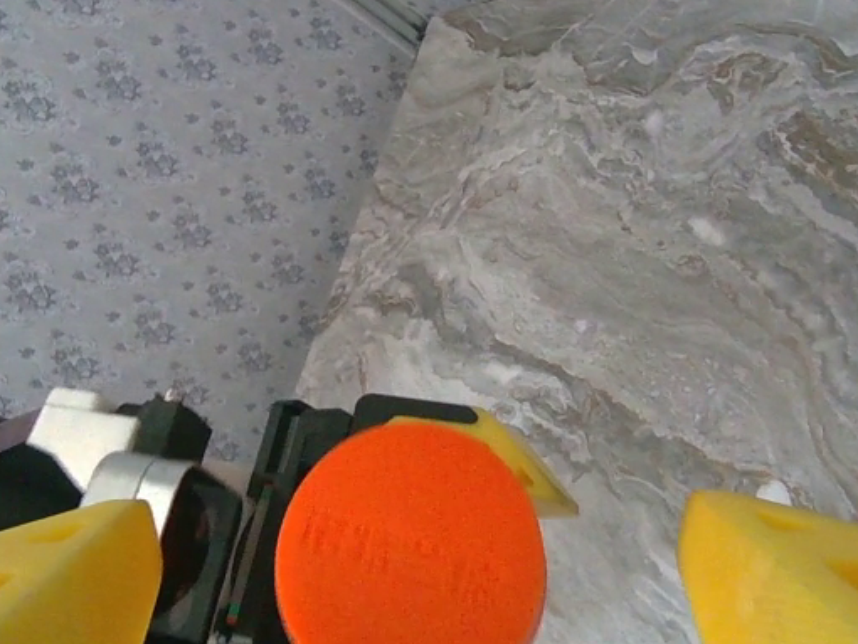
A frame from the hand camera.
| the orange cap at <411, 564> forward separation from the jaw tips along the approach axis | 0.015m |
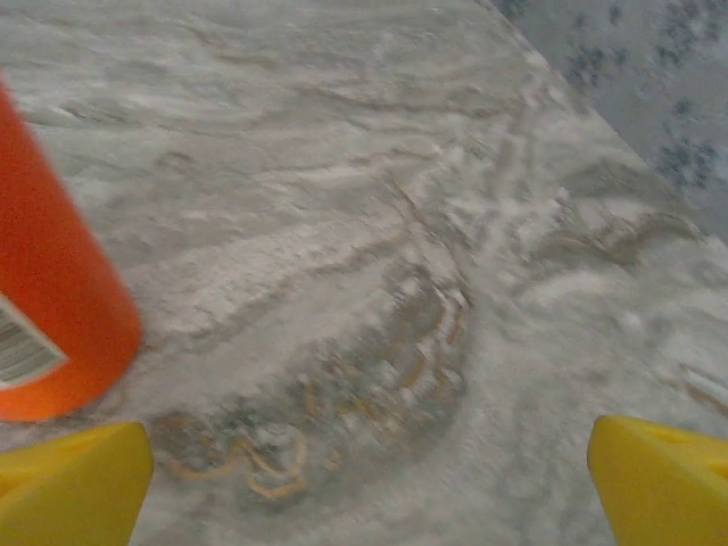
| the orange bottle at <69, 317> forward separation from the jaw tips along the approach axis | 0.025m |
